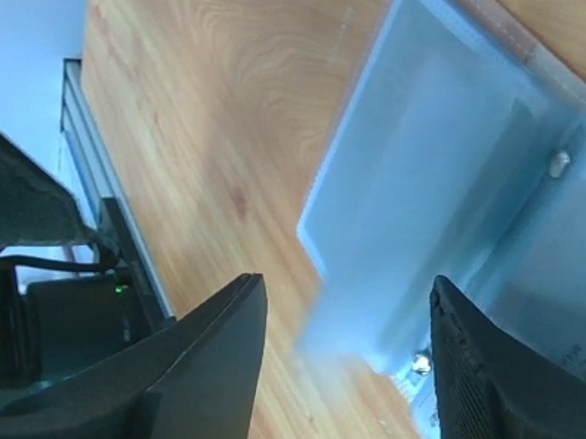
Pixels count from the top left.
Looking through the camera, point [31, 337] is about 39.1cm away.
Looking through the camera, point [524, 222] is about 13.5cm away.
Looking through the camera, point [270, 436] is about 28.1cm away.
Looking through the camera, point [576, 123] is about 12.5cm away.
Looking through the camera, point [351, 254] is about 18.7cm away.
